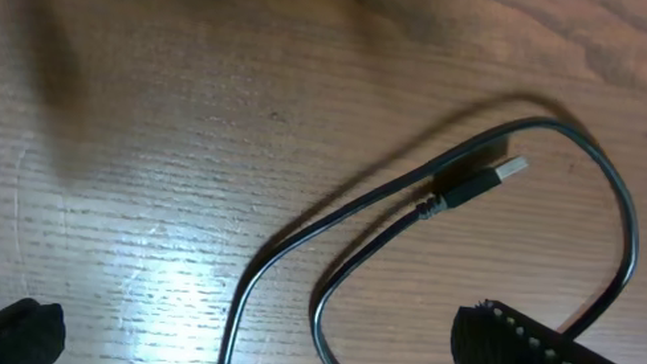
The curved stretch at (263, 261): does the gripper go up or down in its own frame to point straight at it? Down
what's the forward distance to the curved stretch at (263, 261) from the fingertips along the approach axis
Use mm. About 62mm
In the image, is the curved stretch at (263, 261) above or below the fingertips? Above
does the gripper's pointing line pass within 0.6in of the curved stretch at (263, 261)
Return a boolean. False
